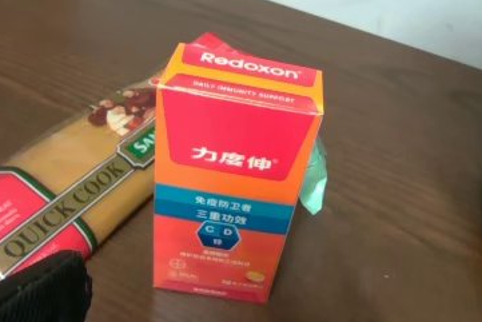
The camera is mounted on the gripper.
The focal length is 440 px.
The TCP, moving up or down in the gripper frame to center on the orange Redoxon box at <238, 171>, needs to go 3.4 cm down.
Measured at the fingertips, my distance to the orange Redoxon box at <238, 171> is 10.5 cm.
